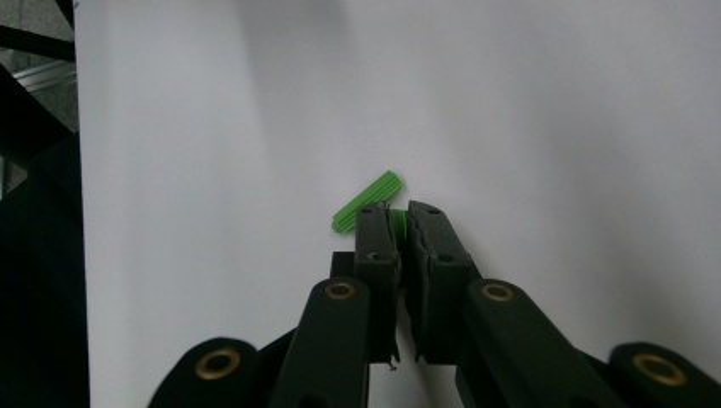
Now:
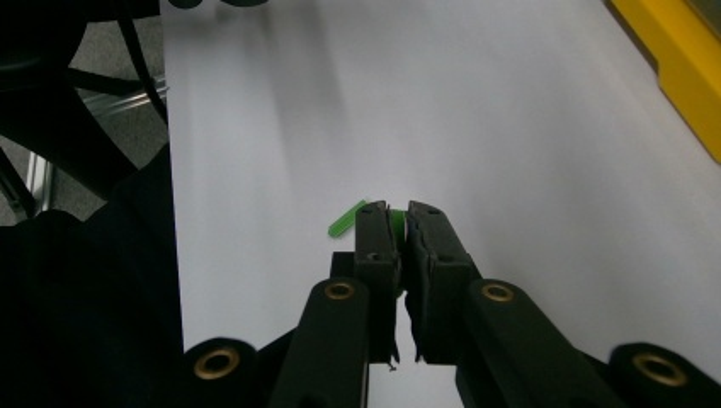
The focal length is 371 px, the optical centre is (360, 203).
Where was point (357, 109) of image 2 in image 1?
[370, 27]
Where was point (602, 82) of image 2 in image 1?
out of view
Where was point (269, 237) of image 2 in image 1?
[232, 236]
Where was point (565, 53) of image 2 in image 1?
out of view
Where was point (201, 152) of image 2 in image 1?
[124, 102]
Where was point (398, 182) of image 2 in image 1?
[445, 140]
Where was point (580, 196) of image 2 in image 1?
out of view
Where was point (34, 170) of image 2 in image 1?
out of view
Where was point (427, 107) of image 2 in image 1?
[485, 19]
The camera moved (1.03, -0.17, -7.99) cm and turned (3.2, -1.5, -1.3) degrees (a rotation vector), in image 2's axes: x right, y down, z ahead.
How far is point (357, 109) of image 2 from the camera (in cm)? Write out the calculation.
Match in image 1: (370, 27)
Lens distortion: small
With the camera's turn undone = (370, 27) rotated by (-3.2, 1.5, 1.3) degrees = (383, 52)
Disparity in y = 52 - 109 = -57 px
Pixels from centre = 52 - 203 = -151 px
Depth = (focal length × move down - pixels from centre × move ahead) / disparity = (371 × (-0.17) - (-151) × (-7.99)) / (-57) = (-63.07 - 1206.49) / (-57) = -1269.56 / (-57) = 22.3 cm
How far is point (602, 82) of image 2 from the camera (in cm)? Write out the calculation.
Match in image 1: out of view, so can't triangulate
Depth ≈ 19.7 cm
